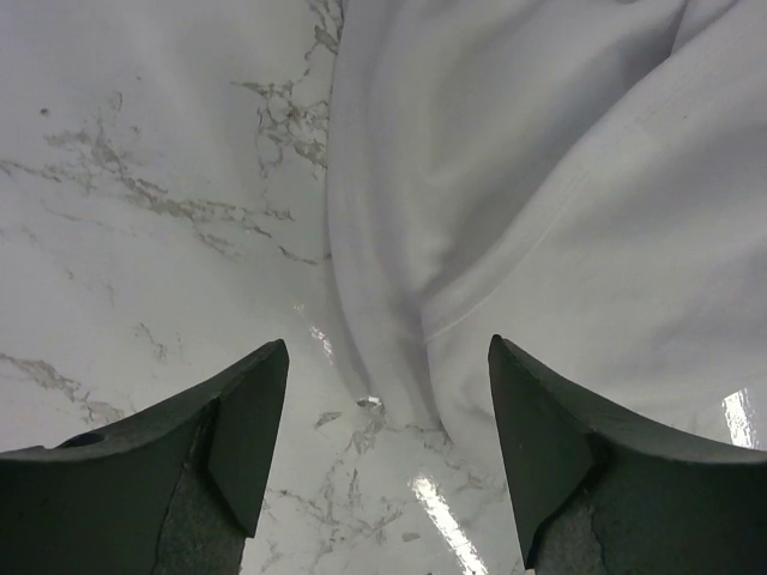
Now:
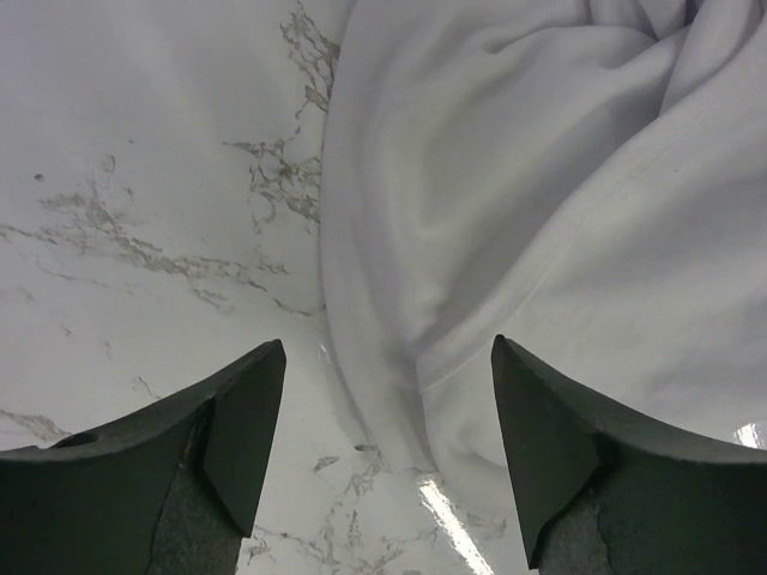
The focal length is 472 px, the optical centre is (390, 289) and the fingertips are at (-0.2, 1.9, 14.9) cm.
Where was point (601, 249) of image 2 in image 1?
[608, 198]
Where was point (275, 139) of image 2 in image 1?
[283, 80]
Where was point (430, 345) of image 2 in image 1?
[435, 293]
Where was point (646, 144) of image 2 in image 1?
[657, 84]
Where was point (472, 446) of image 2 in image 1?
[476, 400]
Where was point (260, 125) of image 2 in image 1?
[269, 65]
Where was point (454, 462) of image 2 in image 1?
[458, 416]
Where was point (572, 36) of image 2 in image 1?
out of view
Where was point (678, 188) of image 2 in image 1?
[687, 136]
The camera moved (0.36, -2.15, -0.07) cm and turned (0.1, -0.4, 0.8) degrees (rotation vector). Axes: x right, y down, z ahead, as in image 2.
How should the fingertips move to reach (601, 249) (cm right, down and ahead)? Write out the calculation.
Match in image 1: (608, 198)
Lens distortion: small
Without the rotation = (608, 198) rotated by (-0.1, 0.4, -0.8) degrees = (611, 195)
Parallax in y = 195 - 249 = -54 px
Pixels from centre = 195 - 289 = -94 px
Depth = (focal length * move down - pixels from centre * move ahead) / parallax = (472 * (-2.15) - (-94) * (-0.07)) / (-54) = (-1014.8 - 6.58) / (-54) = -1021.38 / (-54) = 18.9 cm
Right of the camera = (x - centre x) * depth / focal length = (601 - 390) * 18.9 / 472 = 8.4 cm
Down from the camera = (y - centre y) * depth / focal length = (249 - 289) * 18.9 / 472 = -1.6 cm
Offset = (right, down, depth) - fingertips = (8.4, -1.6, 18.9) - (-0.2, 1.9, 14.9) = (8.6, -3.5, 4.0) cm
Is that point where the fingertips would close? no
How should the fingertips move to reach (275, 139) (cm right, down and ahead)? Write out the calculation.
Match in image 1: (283, 80)
Lens distortion: small
Without the rotation = (283, 80) rotated by (-0.1, 0.4, -0.8) degrees = (284, 83)
Parallax in y = 83 - 139 = -56 px
Pixels from centre = 83 - 289 = -206 px
Depth = (focal length * move down - pixels from centre * move ahead) / parallax = (472 * (-2.15) - (-206) * (-0.07)) / (-56) = (-1014.8 - 14.42) / (-56) = -1029.22 / (-56) = 18.4 cm
Right of the camera = (x - centre x) * depth / focal length = (275 - 390) * 18.4 / 472 = -4.5 cm
Down from the camera = (y - centre y) * depth / focal length = (139 - 289) * 18.4 / 472 = -5.8 cm
Offset = (right, down, depth) - fingertips = (-4.5, -5.8, 18.4) - (-0.2, 1.9, 14.9) = (-4.3, -7.7, 3.5) cm
Is that point where the fingertips would close? no
